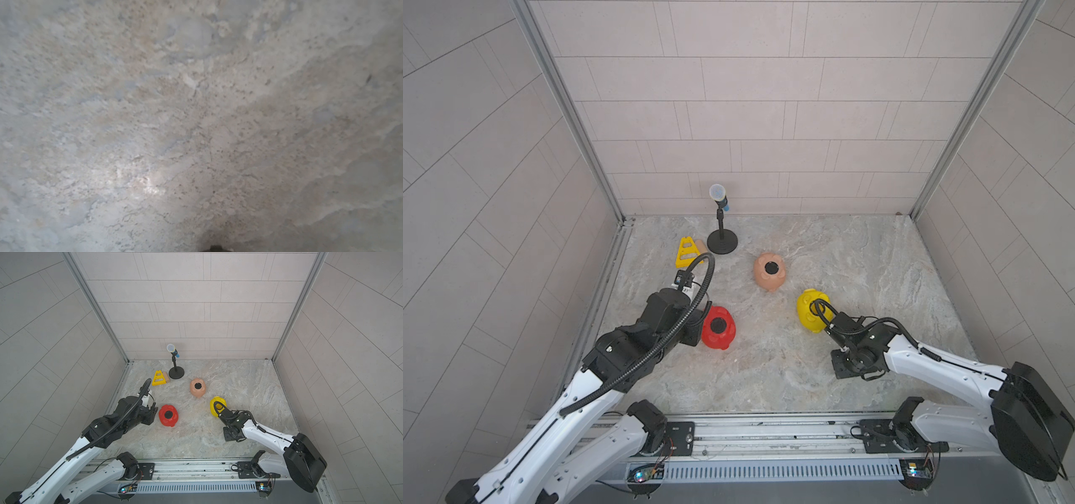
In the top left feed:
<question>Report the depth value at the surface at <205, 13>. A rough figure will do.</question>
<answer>roughly 9cm</answer>
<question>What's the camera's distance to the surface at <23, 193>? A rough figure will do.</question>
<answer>roughly 10cm</answer>
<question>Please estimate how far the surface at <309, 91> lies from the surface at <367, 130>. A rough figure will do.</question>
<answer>roughly 3cm</answer>
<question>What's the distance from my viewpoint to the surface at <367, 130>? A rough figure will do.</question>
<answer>roughly 9cm</answer>
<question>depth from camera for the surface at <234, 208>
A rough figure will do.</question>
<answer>roughly 10cm</answer>
